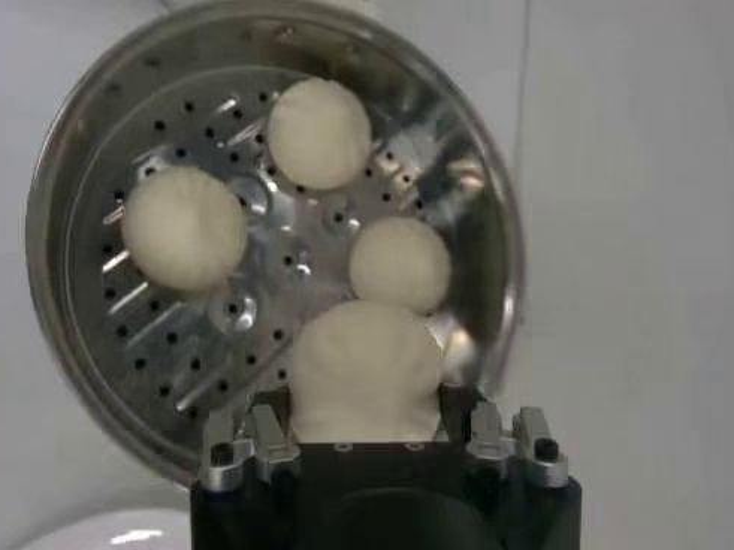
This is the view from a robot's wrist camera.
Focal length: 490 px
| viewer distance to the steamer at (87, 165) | 30 cm. |
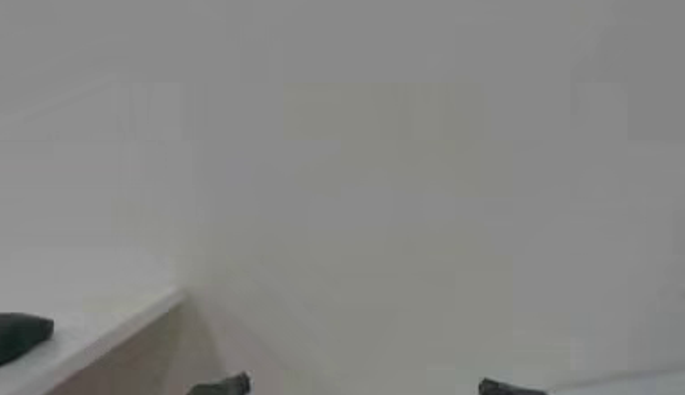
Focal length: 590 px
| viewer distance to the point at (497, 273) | 67 cm. |
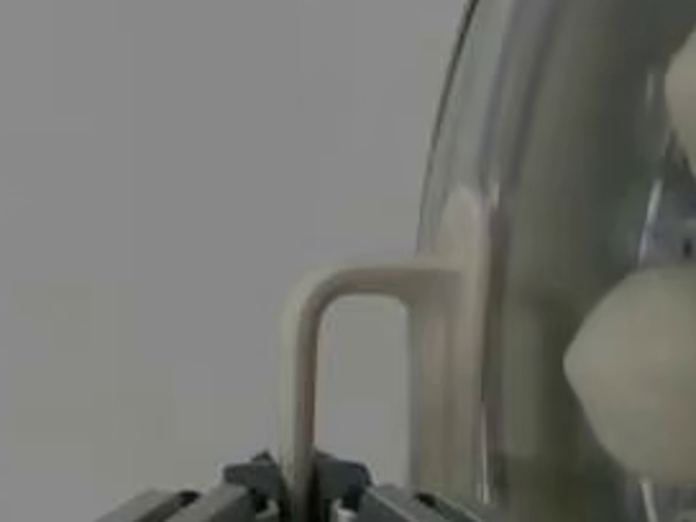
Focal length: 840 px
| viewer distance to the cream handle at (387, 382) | 50 cm. |
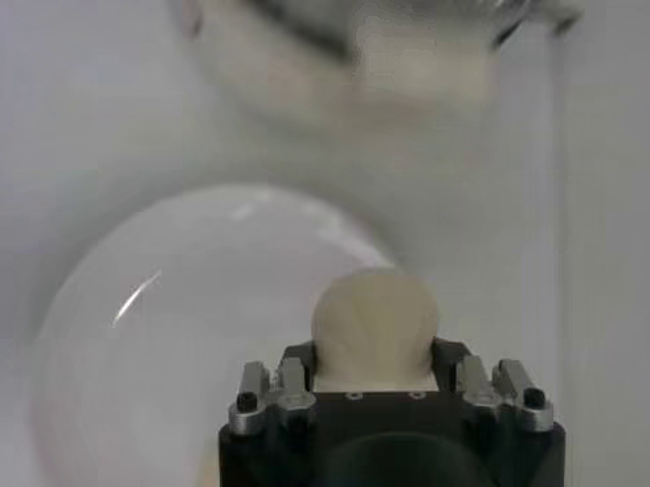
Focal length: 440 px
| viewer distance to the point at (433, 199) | 44 cm. |
